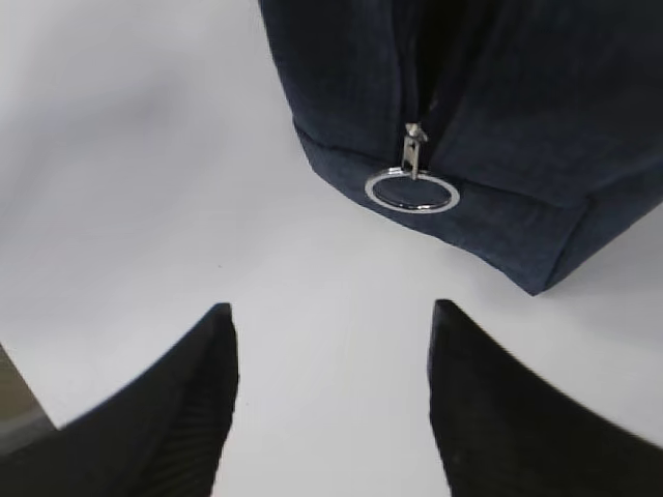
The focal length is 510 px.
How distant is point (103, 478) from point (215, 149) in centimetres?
25.1

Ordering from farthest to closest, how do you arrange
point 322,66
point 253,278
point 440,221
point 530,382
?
point 253,278, point 440,221, point 322,66, point 530,382

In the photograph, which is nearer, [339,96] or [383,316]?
[339,96]

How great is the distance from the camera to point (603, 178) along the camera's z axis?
0.13 m

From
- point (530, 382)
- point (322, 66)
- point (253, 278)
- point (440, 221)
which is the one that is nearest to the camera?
point (530, 382)

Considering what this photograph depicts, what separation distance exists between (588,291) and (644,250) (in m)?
0.03

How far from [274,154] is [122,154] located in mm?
96

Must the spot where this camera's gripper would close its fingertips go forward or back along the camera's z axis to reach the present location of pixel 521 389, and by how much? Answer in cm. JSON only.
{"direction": "back", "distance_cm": 4.0}

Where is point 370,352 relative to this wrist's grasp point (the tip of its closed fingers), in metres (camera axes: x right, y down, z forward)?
(0.018, 0.033, 0.120)

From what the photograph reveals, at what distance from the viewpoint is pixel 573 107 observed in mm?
110

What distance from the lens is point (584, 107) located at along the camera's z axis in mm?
109

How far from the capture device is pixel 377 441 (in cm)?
22.8

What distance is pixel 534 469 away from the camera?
0.203 feet

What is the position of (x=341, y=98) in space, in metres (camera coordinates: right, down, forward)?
(0.002, -0.036, 0.138)

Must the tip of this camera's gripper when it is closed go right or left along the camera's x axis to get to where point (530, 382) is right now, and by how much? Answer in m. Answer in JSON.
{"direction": "right", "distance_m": 0.033}

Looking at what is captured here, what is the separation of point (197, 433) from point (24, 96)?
33.0 cm

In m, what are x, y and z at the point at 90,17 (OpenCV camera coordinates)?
(-0.164, -0.144, 0.346)

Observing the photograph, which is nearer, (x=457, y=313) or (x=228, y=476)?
(x=457, y=313)

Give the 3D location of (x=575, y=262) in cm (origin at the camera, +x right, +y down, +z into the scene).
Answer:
(9.1, 1.2, 19.4)

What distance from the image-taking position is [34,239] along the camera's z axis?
0.30 metres

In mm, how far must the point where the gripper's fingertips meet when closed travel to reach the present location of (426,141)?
60

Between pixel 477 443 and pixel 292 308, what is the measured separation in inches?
6.96

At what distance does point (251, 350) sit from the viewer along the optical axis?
0.25 m

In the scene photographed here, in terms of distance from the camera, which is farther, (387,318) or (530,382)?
(387,318)

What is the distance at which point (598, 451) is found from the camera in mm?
64

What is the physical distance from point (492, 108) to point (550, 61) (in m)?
0.02

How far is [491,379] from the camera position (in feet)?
0.27
